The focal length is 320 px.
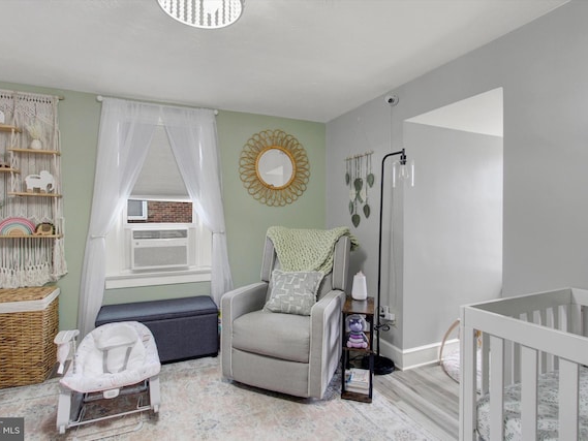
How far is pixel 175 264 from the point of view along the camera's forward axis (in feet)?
10.5

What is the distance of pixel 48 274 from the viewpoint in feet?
8.78

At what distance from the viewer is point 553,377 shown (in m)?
1.49

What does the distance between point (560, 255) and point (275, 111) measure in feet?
8.72

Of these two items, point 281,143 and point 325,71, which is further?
point 281,143

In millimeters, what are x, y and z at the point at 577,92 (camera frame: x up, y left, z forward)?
(640, -1412, 1673)

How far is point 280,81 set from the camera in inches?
104

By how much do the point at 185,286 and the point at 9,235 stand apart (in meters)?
1.46

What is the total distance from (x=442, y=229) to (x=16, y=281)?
3612 mm

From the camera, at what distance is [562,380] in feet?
3.44

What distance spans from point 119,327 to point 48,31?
1.92m

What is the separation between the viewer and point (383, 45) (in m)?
2.11

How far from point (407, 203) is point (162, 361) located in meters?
2.45

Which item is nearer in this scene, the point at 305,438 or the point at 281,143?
the point at 305,438

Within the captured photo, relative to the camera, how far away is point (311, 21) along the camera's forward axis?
1.82m

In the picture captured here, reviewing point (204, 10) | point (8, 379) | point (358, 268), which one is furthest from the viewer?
point (358, 268)

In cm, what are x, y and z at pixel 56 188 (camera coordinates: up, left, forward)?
(27, 203, 270)

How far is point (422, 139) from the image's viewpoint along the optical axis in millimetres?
2760

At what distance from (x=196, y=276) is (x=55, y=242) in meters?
1.24

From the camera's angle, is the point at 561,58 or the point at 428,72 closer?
the point at 561,58

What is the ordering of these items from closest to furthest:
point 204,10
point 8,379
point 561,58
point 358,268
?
point 204,10, point 561,58, point 8,379, point 358,268

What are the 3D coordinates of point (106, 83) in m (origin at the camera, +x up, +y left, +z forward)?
(1.13, 1.54, 2.62)

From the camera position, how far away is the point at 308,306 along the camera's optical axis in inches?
101
